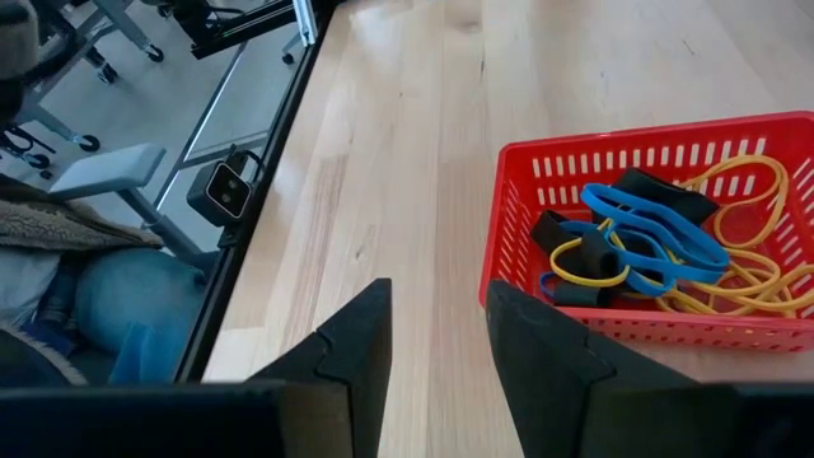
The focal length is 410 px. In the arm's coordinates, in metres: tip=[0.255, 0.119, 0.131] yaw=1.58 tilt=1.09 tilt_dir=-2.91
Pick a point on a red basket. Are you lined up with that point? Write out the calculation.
Red basket: at (547, 167)
Spot straight below the gripper: (535, 429)
Error right in the picture: about 0.040 m
Error up in the picture: about 0.140 m
Picture right, in the arm's axes = (cos(yaw), sin(yaw)) = (cos(1.58), sin(1.58)) = (-0.009, 1.000)
Picture up, in the arm's axes = (-sin(yaw), cos(yaw)) = (-1.000, -0.009)
Move = error right * picture right + error up * picture up = 0.040 * (-0.009, 1.000) + 0.140 * (-1.000, -0.009) = (-0.140, 0.039) m
Goal = tip + move = (0.255, 0.119) + (-0.140, 0.039) = (0.115, 0.158) m
Length of the move = sqrt((-0.140)^2 + 0.039^2) = 0.145 m
Lined up (within 0.02 m)? 0.145 >= 0.02, so no
